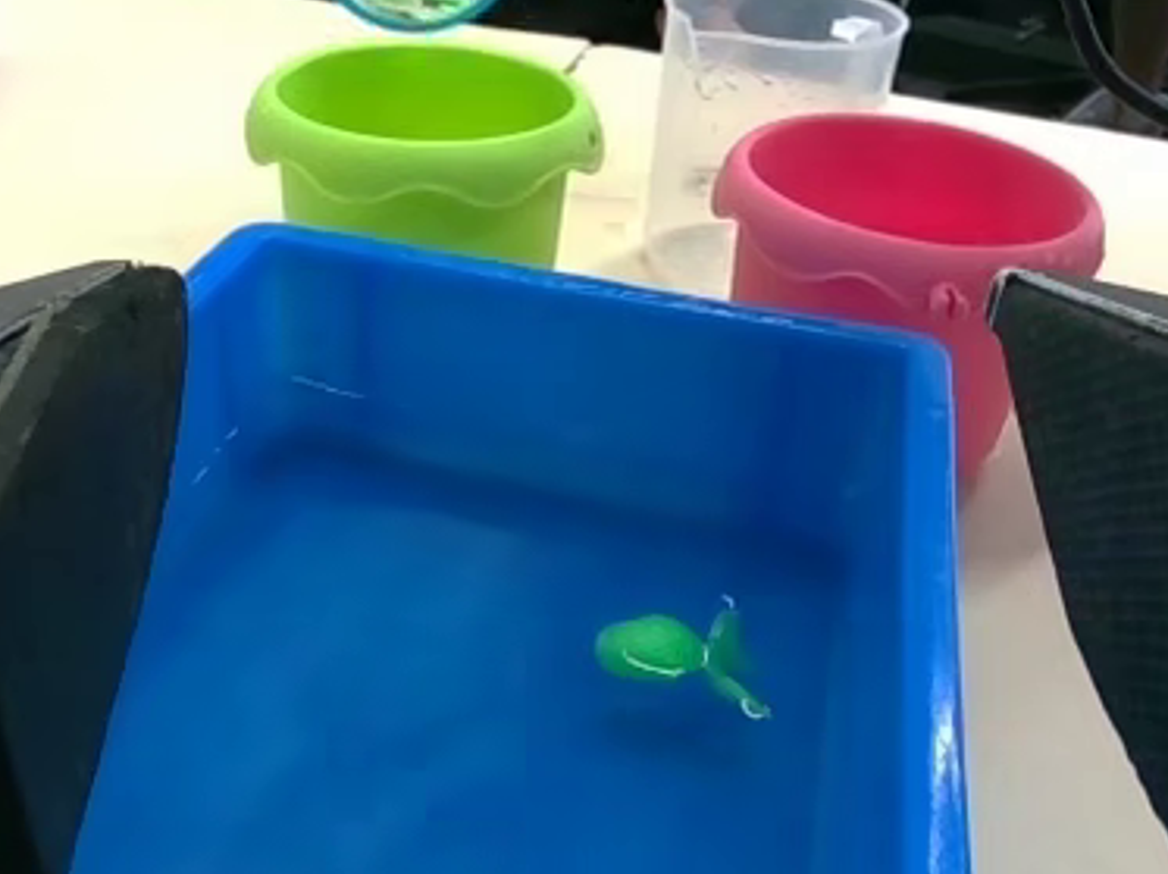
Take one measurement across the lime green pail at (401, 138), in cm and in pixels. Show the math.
True size ~ 10.4 cm
Edge pixels: (253, 111), (582, 172)
Size in pixels = sqrt((582 - 253)**2 + (172 - 111)**2) = 335 px
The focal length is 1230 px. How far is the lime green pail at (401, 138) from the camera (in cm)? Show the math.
Distance = focal length * true size / size in pixels = 1230 * 10.4 / 335 = 38.2 cm
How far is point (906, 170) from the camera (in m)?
0.376
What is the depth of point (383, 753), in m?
0.255
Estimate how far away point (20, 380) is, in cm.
6.7
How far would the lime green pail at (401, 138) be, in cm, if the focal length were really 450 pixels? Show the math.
Distance = focal length * true size / size in pixels = 450 * 10.4 / 335 = 14.0 cm
